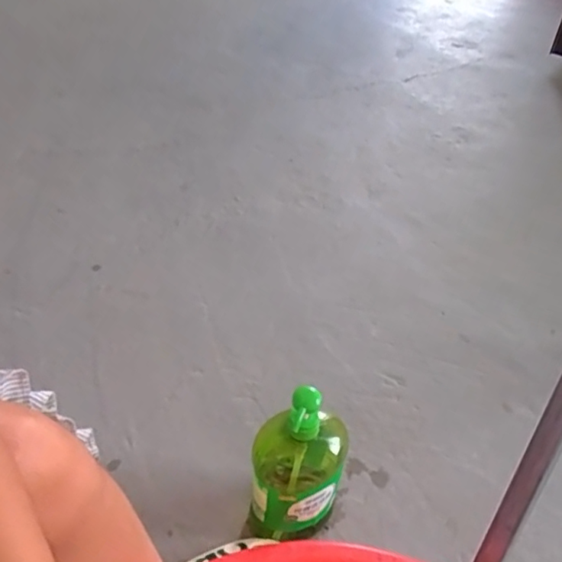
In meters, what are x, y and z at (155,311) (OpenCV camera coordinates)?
(-0.239, 0.059, 1.067)

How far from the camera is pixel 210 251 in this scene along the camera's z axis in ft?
3.972

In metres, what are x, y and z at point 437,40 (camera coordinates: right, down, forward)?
(0.634, -0.973, 2.268)

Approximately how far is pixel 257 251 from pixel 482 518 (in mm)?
671

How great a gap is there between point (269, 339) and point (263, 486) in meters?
0.377

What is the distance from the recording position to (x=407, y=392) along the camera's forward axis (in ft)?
3.102

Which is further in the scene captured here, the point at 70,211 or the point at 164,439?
the point at 70,211

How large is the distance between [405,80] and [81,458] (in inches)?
76.65

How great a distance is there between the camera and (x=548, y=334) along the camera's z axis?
1040mm

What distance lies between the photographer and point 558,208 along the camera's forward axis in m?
1.409

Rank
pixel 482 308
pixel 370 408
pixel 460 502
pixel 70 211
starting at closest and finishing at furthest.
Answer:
pixel 460 502 < pixel 370 408 < pixel 482 308 < pixel 70 211

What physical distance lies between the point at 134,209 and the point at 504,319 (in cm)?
86.3

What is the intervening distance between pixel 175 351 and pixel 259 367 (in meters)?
0.153

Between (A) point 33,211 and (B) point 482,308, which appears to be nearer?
(B) point 482,308

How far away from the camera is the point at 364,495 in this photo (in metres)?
0.802

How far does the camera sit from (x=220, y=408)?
901 millimetres

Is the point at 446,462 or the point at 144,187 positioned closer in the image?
the point at 446,462

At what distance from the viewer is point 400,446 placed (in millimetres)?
867

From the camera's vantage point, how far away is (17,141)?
1.560 metres

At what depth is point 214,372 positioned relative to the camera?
0.962 m

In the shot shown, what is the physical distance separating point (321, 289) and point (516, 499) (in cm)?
63.1

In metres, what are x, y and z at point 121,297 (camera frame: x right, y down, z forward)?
(-0.311, 0.032, 1.098)

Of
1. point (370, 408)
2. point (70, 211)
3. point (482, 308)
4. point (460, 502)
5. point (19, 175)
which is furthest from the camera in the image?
point (19, 175)
